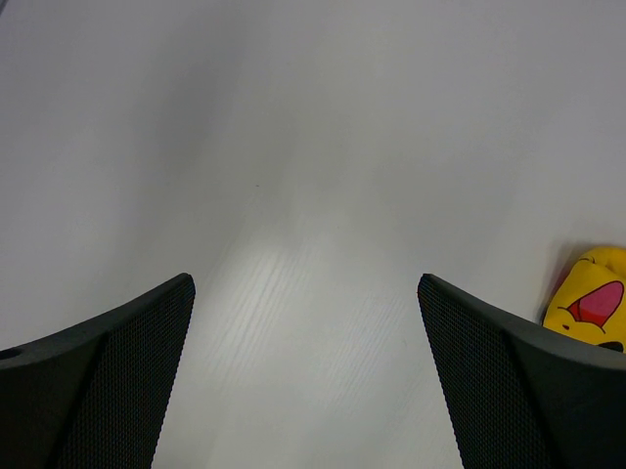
How far is the point at x=571, y=240 from where the picture was taken? Use m. Round it.
0.40 m
Looking at this photo, is the point at x=160, y=196 or the point at x=510, y=154 farther from where the picture was taken?
the point at x=510, y=154
From where the camera stands, is the point at x=222, y=450 or the point at x=20, y=244 closer?
the point at x=20, y=244
Give the depth of the point at x=503, y=45 relative to the camera. Use m. Round it.
0.37 m
